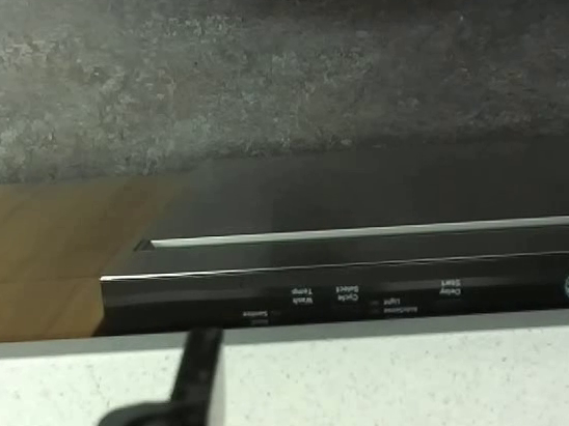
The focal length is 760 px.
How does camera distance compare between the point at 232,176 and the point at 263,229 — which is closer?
the point at 263,229

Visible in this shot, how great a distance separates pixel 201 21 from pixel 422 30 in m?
0.35

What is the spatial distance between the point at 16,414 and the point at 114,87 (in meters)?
0.89

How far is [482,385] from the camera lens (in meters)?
0.45

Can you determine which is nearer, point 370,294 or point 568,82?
point 370,294

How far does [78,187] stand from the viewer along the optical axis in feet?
3.94

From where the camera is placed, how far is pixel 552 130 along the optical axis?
1281 millimetres

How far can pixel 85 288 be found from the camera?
605 mm

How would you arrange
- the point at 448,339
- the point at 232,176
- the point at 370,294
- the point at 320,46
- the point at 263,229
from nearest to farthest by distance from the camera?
the point at 448,339 → the point at 370,294 → the point at 263,229 → the point at 232,176 → the point at 320,46

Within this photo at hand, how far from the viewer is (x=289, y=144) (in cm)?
129.1

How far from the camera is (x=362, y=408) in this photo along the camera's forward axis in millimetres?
457

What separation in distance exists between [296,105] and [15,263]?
0.67 meters

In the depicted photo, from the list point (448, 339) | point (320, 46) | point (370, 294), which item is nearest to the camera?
point (448, 339)

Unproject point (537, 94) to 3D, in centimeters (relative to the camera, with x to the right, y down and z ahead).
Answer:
(41.4, -19.3, 127.0)

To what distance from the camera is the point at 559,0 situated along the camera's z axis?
1.24 metres

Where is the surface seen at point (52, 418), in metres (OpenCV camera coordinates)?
(-0.142, 0.126, 0.458)

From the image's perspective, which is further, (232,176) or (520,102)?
(520,102)

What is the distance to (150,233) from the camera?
2.103ft

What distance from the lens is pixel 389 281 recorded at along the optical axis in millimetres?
506

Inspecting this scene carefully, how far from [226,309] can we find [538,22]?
93.7cm

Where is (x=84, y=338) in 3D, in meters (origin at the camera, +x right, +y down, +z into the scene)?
(-0.128, 0.081, 0.483)

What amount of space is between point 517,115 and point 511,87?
47mm

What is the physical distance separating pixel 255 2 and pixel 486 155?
462mm
